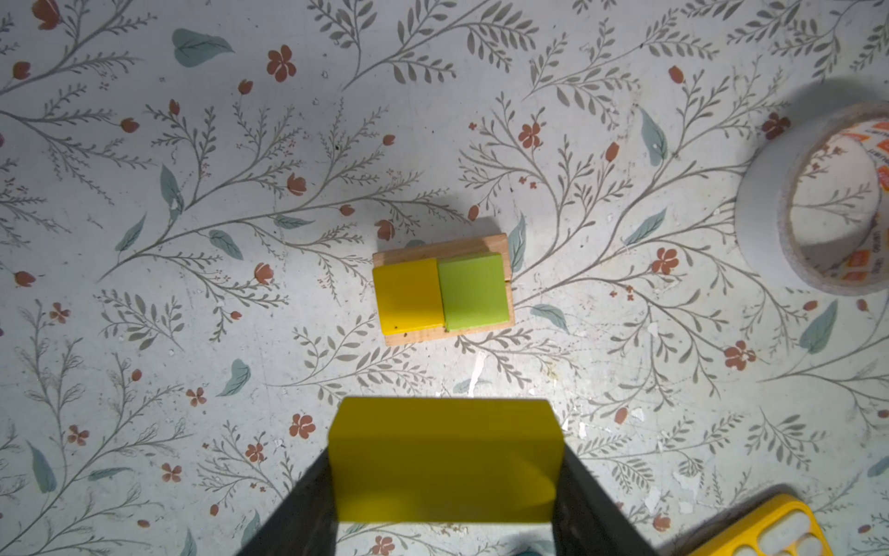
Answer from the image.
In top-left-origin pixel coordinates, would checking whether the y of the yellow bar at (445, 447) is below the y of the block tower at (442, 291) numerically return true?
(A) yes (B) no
(B) no

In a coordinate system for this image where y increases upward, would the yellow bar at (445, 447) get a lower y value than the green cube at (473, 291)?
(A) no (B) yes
(B) yes

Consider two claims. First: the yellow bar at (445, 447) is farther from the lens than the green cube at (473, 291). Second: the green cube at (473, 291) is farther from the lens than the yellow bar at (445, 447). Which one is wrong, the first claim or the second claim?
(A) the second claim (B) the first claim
(B) the first claim

